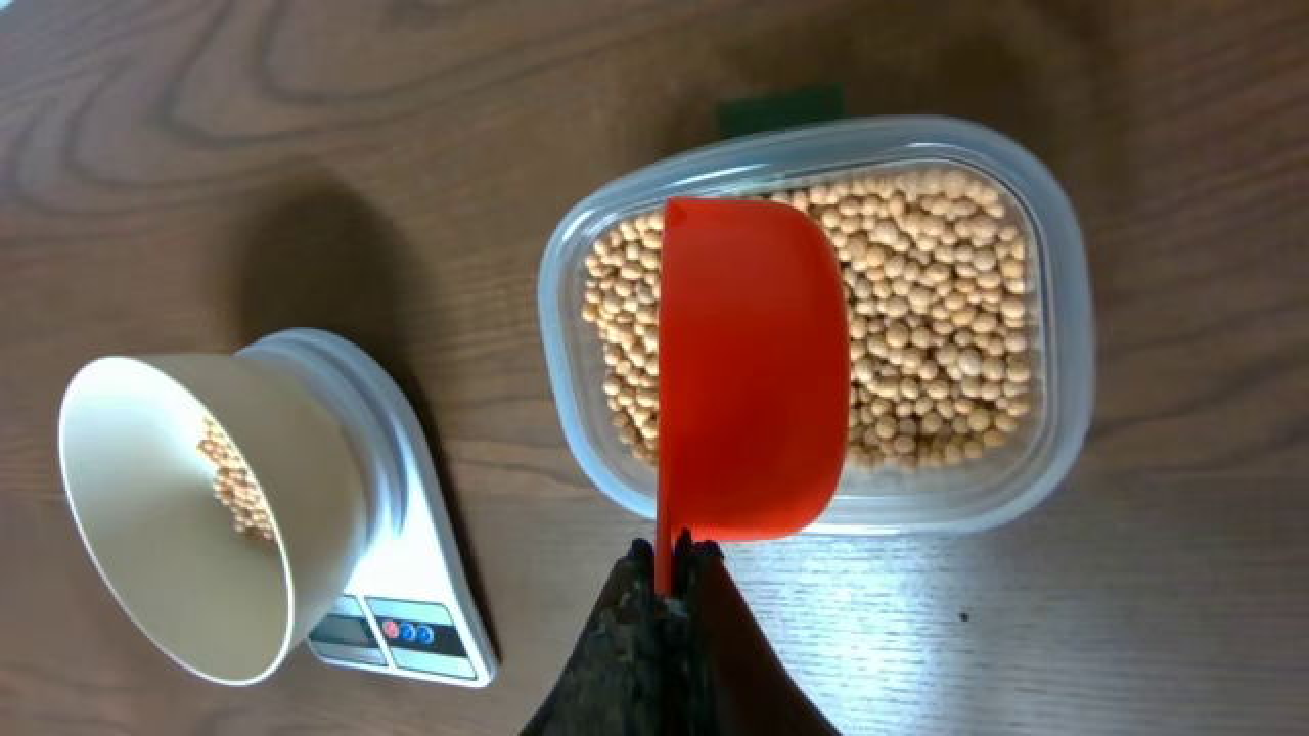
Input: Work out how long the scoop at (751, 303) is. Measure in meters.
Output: Approx. 0.054 meters
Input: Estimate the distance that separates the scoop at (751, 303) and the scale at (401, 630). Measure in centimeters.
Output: Approx. 37.3 centimeters
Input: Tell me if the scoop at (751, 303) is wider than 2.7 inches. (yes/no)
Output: No
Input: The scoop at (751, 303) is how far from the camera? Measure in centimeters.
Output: Approx. 9.9 centimeters
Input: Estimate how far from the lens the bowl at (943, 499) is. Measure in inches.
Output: Approx. 7.6 inches
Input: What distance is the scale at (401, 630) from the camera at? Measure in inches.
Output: Approx. 15.4 inches
